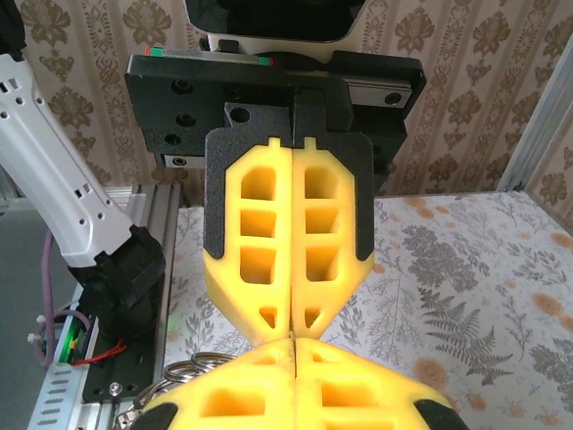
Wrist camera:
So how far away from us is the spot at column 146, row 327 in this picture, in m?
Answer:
About 0.464 m
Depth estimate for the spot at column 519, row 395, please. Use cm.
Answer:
About 45.0 cm
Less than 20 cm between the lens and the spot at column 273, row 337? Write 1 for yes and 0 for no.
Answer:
1
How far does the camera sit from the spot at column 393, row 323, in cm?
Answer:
About 52.2 cm
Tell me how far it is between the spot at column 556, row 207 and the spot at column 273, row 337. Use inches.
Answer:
About 34.2 in
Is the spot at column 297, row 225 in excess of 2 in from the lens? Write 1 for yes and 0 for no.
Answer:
1
